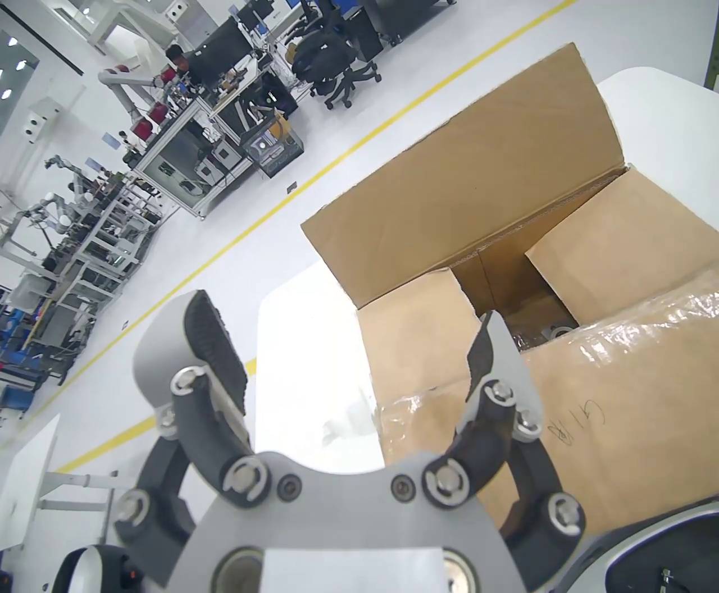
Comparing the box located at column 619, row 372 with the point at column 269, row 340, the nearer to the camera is the box located at column 619, row 372.
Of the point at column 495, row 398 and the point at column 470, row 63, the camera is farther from the point at column 470, row 63.
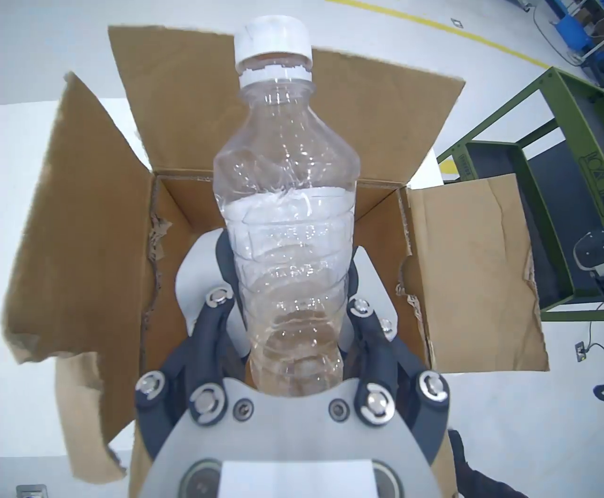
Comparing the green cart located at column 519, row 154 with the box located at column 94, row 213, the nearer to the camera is the box.
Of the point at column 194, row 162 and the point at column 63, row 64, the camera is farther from the point at column 63, row 64.
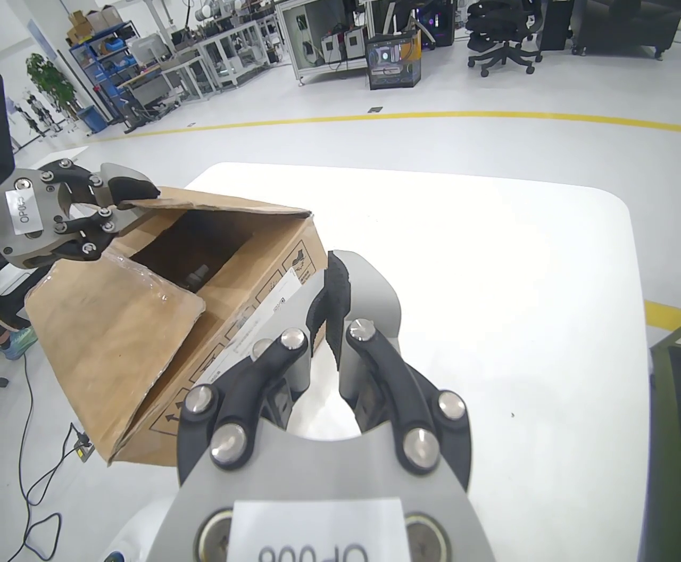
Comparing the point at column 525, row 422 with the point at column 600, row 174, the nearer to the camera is the point at column 525, row 422.
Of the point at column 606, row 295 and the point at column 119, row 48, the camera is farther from the point at column 119, row 48.
